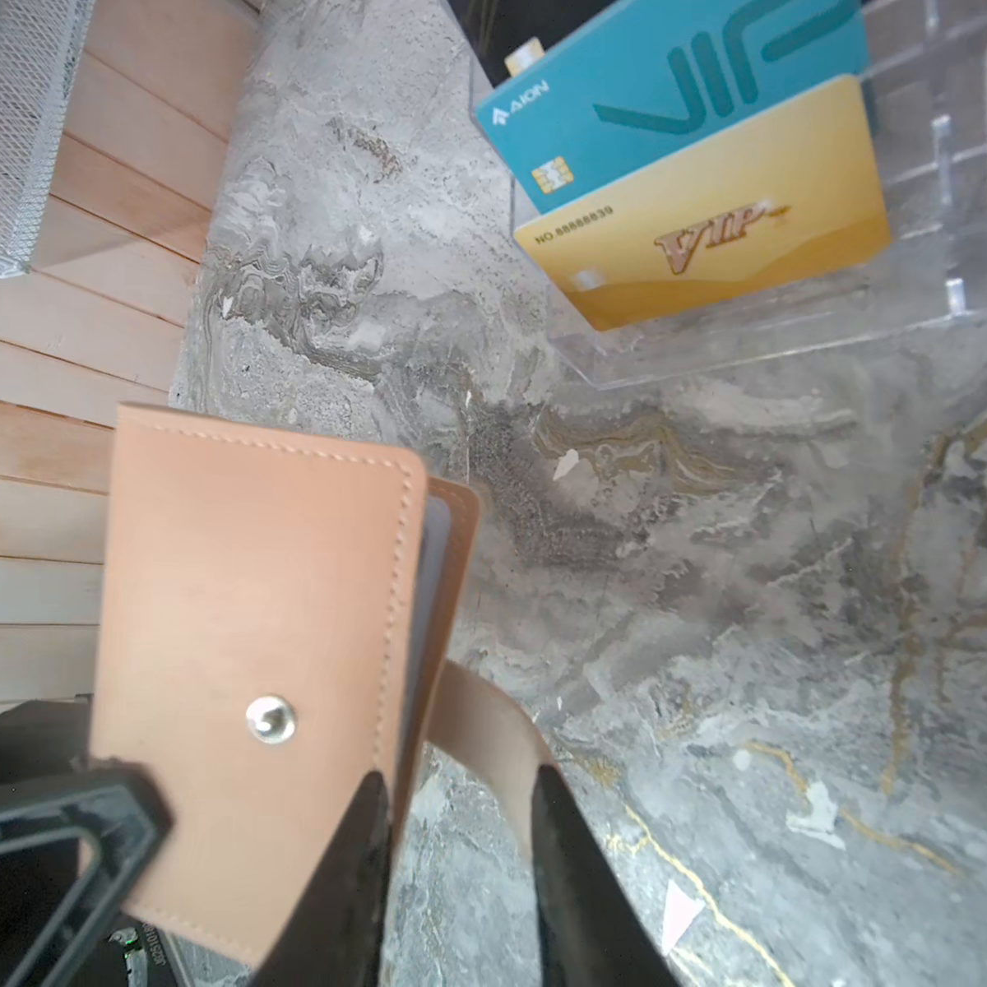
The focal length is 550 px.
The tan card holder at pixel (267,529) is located 55 mm from the end effector's fingertips.
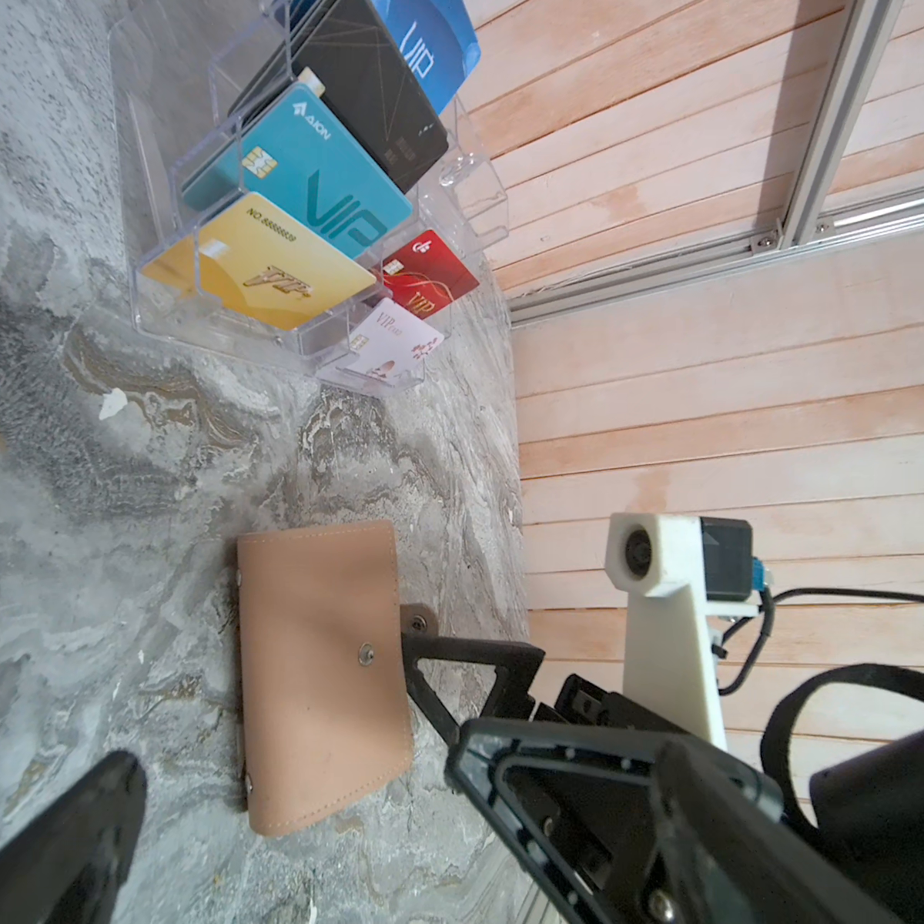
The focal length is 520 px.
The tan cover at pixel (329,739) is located 128 mm from the end effector's fingertips.
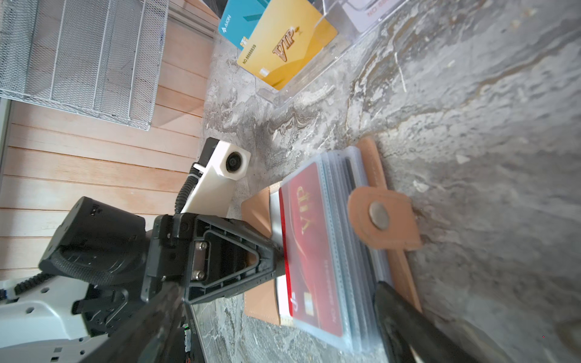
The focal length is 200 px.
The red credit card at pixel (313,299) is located 32 mm from the end effector's fingertips.
